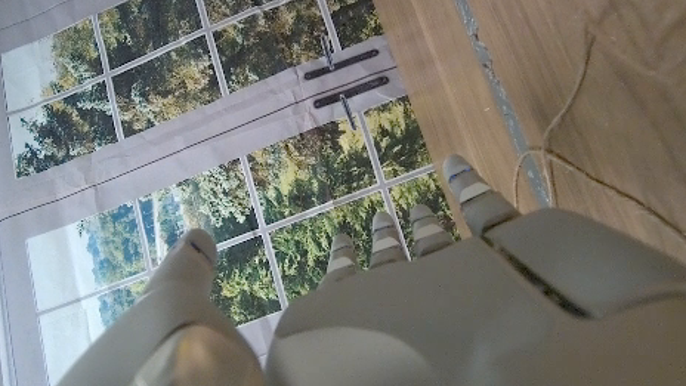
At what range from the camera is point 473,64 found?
0.913 feet

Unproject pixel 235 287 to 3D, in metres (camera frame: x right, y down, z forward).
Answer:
(-0.169, 0.135, 0.512)

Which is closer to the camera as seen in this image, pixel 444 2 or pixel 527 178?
pixel 527 178

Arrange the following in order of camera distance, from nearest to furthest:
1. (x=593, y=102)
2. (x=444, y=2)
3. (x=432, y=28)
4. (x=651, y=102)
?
1. (x=651, y=102)
2. (x=593, y=102)
3. (x=444, y=2)
4. (x=432, y=28)

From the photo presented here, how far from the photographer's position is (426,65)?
0.390 meters

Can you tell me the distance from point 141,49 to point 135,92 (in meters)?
0.073

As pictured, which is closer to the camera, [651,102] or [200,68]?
[651,102]

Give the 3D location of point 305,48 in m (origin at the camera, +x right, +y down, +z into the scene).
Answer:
(-0.064, -0.222, 0.537)

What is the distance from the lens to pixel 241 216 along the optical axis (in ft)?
1.706

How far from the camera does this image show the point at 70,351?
513mm

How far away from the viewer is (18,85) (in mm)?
568

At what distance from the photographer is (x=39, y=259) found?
531 mm

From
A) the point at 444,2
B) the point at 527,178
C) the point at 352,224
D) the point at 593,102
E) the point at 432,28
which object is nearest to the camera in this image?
the point at 593,102

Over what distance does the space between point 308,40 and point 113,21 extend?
1.203ft

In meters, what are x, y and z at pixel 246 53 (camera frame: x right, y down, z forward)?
(-0.165, -0.217, 0.540)

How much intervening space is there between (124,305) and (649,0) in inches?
25.72

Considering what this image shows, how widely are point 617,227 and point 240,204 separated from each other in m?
0.458

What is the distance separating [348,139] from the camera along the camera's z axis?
521 mm

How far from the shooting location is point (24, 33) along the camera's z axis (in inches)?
22.79

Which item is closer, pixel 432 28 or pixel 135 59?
pixel 432 28

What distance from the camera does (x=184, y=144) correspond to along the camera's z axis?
0.535 m

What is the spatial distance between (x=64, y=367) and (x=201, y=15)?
0.579 m

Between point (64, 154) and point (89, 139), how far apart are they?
5.1cm
